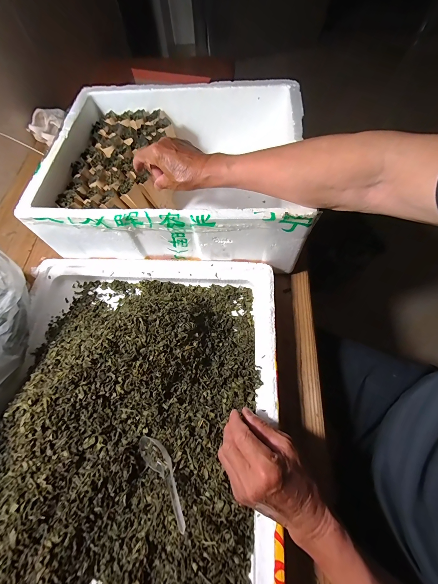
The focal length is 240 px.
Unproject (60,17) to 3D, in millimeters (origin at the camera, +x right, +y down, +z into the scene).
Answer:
(-807, -1401, 1228)

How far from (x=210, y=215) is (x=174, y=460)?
337 mm

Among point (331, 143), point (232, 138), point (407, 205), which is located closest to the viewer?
point (407, 205)

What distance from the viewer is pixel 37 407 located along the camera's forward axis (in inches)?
12.67

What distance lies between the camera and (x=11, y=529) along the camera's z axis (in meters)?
0.292

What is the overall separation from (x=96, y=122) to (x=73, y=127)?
74 millimetres

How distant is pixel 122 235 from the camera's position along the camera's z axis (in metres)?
0.394

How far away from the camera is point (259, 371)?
368 mm

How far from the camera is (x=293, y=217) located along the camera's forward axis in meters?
0.338

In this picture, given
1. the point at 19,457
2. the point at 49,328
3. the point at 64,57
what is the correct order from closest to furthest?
1. the point at 19,457
2. the point at 49,328
3. the point at 64,57

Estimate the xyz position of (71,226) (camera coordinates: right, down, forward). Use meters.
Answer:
(-0.232, -0.103, 0.380)

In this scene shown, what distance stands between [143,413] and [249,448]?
15.3 centimetres

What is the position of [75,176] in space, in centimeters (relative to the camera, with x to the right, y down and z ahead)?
(-27.0, -21.8, 45.5)

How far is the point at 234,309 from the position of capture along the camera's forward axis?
0.435 meters

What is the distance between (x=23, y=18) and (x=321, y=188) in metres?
1.920

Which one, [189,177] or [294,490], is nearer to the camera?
[294,490]

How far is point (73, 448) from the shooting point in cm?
32.2

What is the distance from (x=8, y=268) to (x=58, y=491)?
316 millimetres

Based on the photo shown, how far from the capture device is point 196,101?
51.2cm

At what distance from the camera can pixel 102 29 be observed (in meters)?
1.273

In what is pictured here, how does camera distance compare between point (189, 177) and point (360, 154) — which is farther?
point (189, 177)

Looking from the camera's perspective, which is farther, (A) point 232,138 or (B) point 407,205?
(A) point 232,138

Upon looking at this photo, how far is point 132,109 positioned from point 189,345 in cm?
53.2
